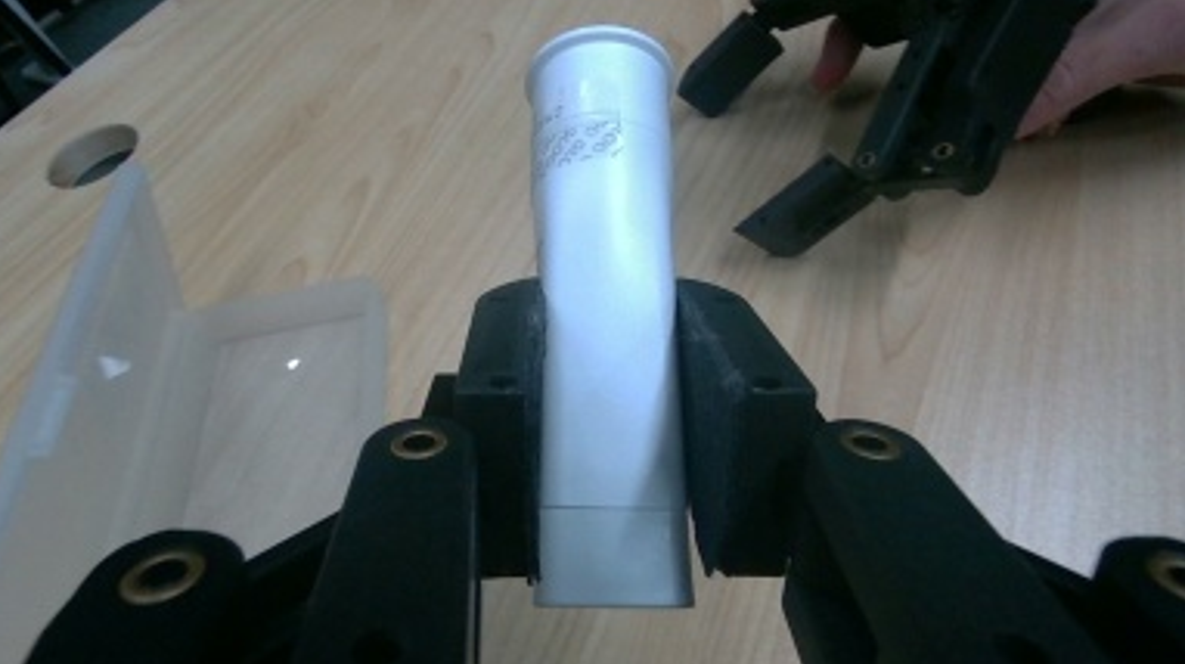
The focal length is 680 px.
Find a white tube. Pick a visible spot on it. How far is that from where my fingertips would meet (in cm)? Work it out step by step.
Where the fingertips would meet: pixel (600, 361), depth ≈ 11.4 cm
White tube: pixel (600, 299), depth ≈ 9.8 cm
Forward = object depth - fingertip depth = 9.8 - 11.4 = -1.6 cm
Right of the fingertips ≈ -0.1 cm
Down from the fingertips ≈ -1.0 cm
Distance = √(forward² + right² + down²) = √((-1.6)² + (-0.1)² + (-1.0)²) = 1.9 cm
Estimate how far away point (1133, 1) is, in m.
0.19
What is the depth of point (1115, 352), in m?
0.20
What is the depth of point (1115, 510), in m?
0.18
